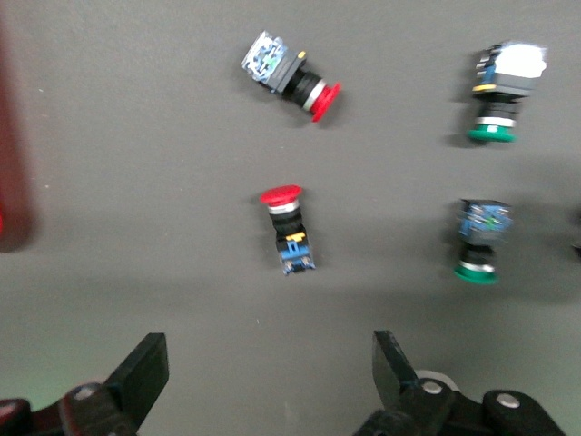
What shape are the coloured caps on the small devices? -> The caps are round and flattened, like discs.
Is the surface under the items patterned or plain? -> It is mostly plain, with a few tiny light specks and soft shadows.
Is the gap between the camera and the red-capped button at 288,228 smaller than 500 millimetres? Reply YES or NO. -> YES
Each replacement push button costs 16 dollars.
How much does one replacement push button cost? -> One replacement push button costs 16 dollars.
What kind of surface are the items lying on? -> They are lying on a plain grey surface.
